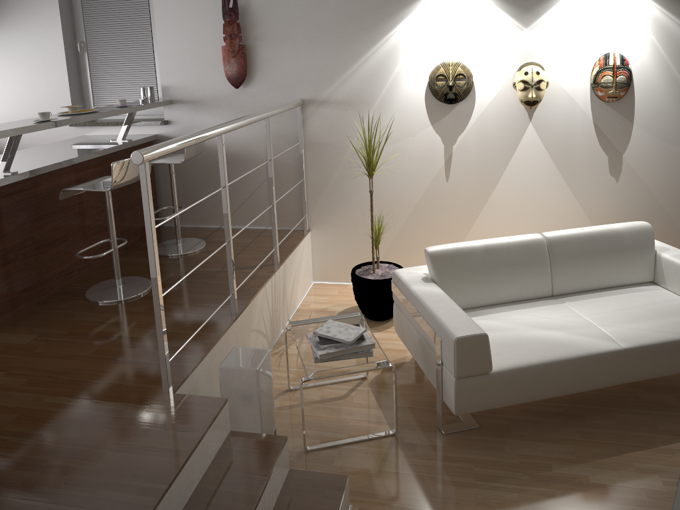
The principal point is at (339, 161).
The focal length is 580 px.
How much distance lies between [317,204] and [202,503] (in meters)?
2.73

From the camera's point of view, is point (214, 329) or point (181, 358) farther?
point (214, 329)

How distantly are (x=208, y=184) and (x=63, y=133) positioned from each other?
1.37 metres

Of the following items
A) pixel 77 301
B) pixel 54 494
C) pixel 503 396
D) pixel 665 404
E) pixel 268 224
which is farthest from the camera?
pixel 268 224

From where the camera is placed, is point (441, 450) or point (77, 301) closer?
point (441, 450)

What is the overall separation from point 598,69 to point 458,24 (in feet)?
3.28

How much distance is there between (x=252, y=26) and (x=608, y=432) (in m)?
3.47

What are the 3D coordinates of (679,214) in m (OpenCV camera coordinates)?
(2.38, 0.37, 4.08)

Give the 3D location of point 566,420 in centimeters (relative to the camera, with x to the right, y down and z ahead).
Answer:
(113, 128, 289)

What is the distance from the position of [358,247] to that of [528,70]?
1850 millimetres

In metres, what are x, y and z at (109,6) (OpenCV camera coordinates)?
(-1.91, -1.29, 4.82)

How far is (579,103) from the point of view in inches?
160

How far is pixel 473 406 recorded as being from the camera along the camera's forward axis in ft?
8.74

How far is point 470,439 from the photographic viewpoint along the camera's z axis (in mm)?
2782

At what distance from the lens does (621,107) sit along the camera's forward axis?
4.02 meters

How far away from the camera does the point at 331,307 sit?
14.1ft

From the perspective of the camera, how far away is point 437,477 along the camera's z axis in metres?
2.54

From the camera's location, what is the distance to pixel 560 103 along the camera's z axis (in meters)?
4.10

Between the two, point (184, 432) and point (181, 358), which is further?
point (181, 358)

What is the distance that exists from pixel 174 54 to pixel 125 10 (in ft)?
2.02

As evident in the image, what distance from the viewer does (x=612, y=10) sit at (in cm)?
392

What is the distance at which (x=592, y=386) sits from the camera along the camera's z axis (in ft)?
9.17

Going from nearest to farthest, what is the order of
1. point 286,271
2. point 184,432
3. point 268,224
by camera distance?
point 184,432 → point 286,271 → point 268,224
